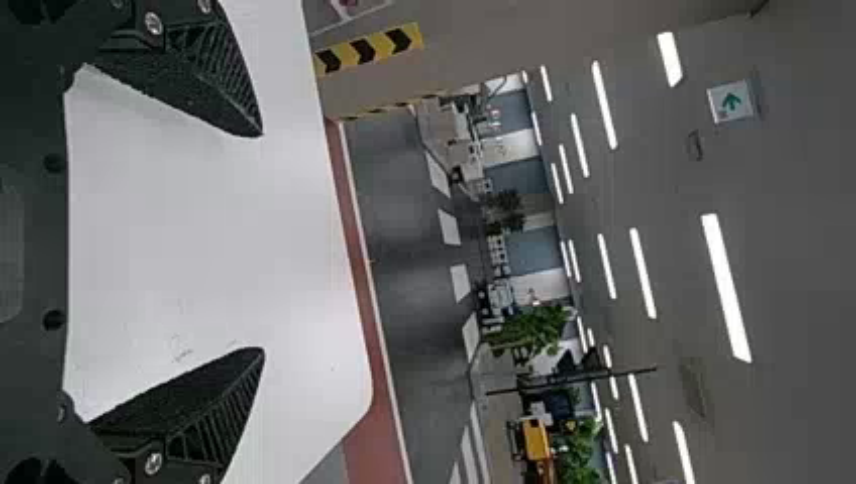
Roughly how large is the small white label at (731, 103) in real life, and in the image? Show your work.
Real size ≈ 21.6 cm
Opposite edges: (728, 85), (735, 119)
Size in the image = √((735 − 728)² + (119 − 85)²) = 35 px
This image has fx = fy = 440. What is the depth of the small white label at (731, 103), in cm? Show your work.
Distance from the camera = focal length × real size ÷ size in the image = 440 × 21.6 ÷ 35 = 271.5 cm
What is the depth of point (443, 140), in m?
7.424
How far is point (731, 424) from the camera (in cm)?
419.3
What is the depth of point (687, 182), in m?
4.072
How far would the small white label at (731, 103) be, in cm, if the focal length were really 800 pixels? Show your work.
Distance from the camera = focal length × real size ÷ size in the image = 800 × 21.6 ÷ 35 = 493.7 cm
